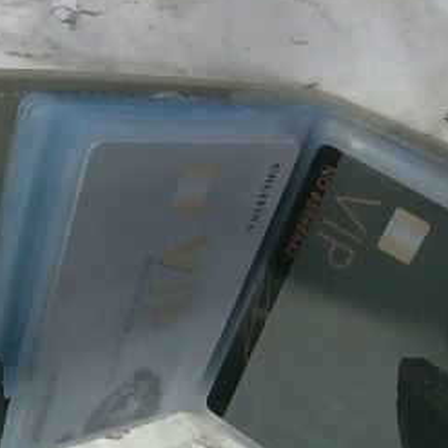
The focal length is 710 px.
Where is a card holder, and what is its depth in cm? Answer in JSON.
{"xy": [231, 253], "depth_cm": 16.8}
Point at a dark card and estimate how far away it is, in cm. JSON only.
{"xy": [379, 278], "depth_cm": 16.2}
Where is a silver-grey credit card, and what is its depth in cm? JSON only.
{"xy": [171, 214], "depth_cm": 14.5}
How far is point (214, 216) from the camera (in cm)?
15.5
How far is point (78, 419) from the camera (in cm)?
17.1
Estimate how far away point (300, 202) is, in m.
0.167
